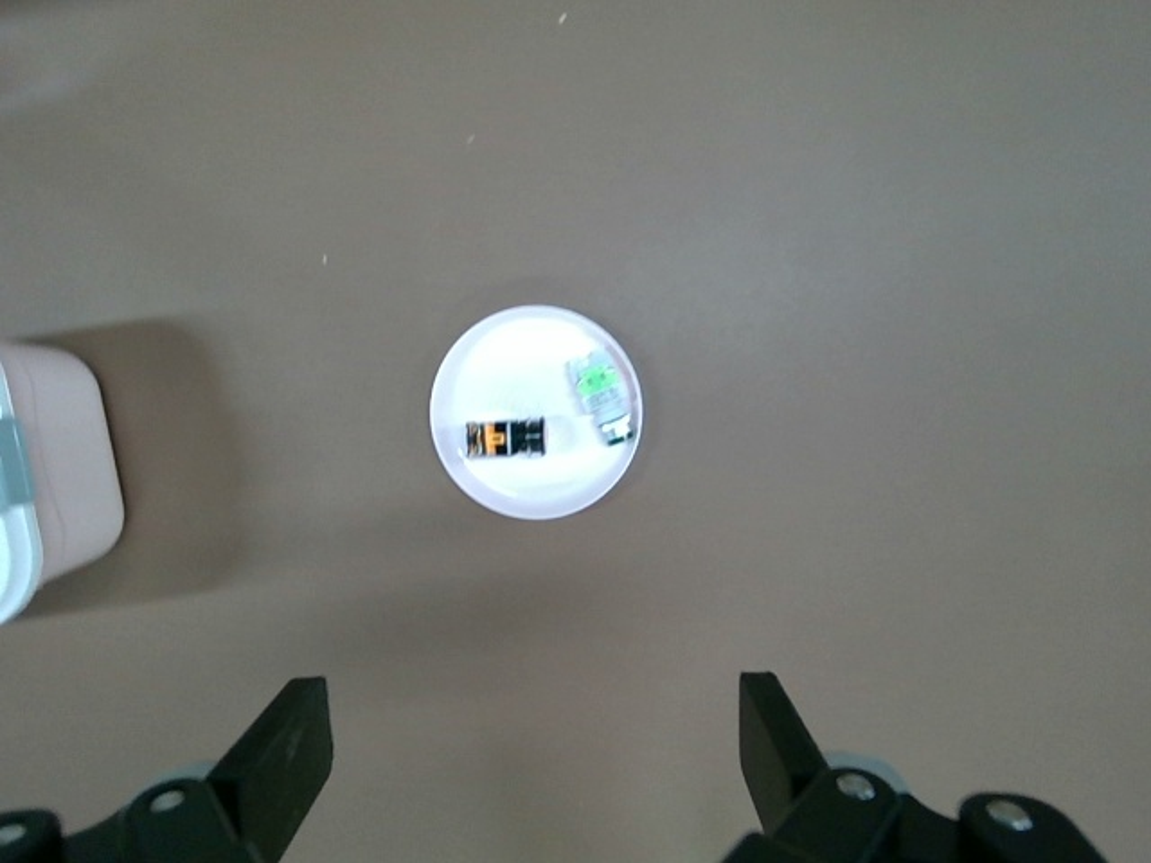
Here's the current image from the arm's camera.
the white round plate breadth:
18.3 centimetres.
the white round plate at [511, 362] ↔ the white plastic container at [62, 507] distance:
37.7 centimetres.
